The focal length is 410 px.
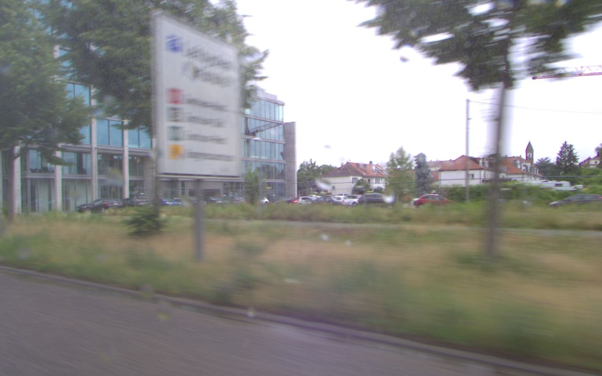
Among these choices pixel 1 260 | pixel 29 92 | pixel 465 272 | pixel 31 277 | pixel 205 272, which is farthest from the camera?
pixel 29 92

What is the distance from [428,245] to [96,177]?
47147 millimetres

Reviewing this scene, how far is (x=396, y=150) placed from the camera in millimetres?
37691

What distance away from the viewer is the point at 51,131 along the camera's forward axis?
744 inches

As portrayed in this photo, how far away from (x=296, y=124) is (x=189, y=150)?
71.4 meters

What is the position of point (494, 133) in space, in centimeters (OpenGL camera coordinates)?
(374, 101, -788)

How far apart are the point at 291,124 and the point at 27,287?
73.1 metres

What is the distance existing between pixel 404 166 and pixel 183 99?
3134 centimetres

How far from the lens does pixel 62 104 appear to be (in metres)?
17.8

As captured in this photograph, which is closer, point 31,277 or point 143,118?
point 31,277

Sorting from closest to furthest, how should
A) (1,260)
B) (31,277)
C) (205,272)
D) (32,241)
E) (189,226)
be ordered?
(205,272), (31,277), (1,260), (32,241), (189,226)

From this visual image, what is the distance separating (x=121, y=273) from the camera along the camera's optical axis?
295 inches

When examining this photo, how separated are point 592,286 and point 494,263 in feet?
5.08

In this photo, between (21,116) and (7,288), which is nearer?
(7,288)

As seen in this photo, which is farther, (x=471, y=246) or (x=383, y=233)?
(x=383, y=233)

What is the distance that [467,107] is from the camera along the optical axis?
3291 cm

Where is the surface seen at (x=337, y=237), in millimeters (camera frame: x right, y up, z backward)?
(1163, -1520, -13050)

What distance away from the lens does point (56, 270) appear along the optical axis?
832 centimetres

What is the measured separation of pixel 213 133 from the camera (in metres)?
8.84

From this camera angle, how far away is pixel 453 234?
11169mm

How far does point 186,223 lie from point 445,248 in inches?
423

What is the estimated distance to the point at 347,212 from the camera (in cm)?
2027

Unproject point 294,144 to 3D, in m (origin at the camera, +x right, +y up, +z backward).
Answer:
(-1.27, 8.07, -78.58)
